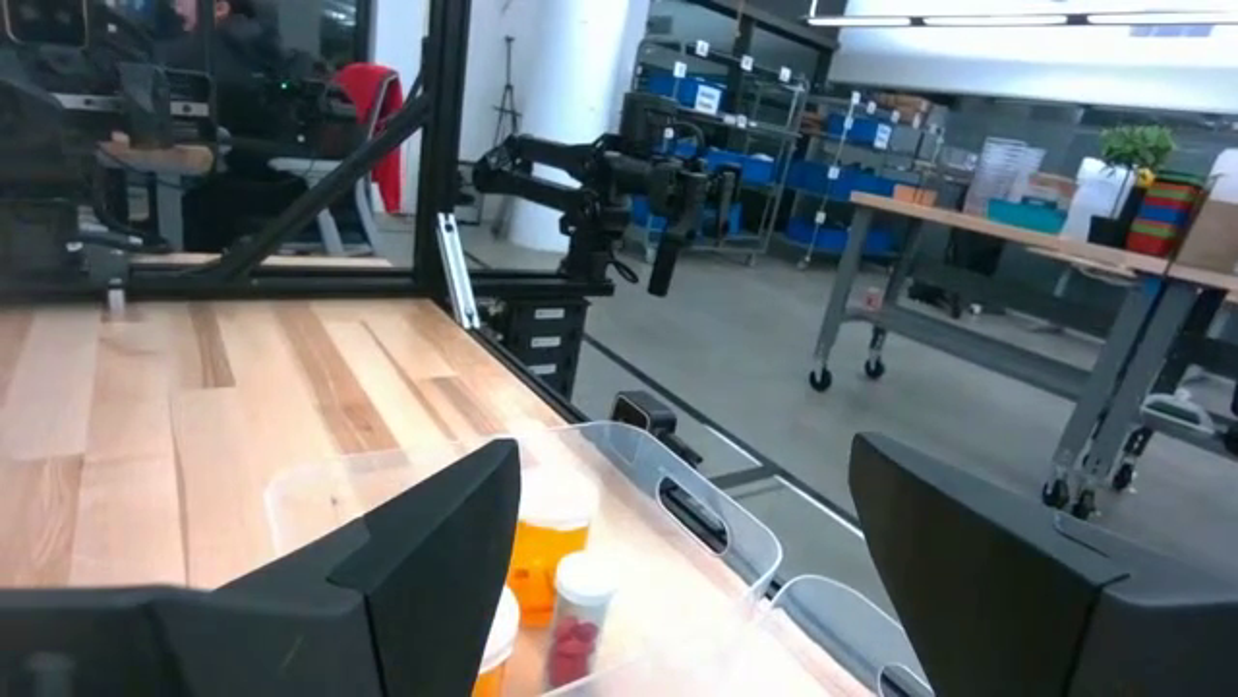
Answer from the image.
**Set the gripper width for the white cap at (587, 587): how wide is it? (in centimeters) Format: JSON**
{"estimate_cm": 2.7}

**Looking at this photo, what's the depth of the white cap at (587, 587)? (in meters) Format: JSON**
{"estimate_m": 0.274}

